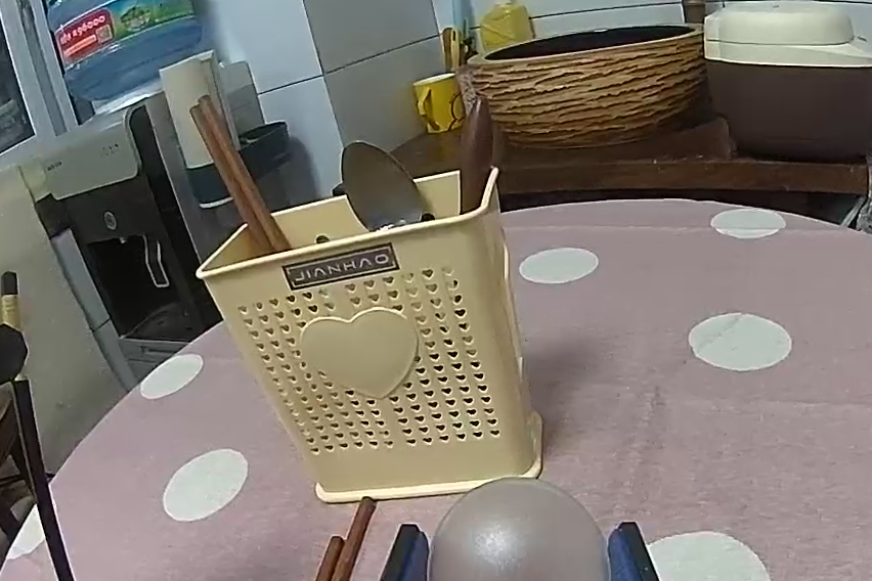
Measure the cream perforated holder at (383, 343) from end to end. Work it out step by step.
Physical span ≈ 16.4 cm
Opposite edges: (342, 198), (406, 495)
Span in the image = sqrt((406 - 342)^2 + (495 - 198)^2) = 304 px
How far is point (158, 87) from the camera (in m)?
0.779
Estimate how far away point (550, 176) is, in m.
0.804
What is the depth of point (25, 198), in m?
0.843
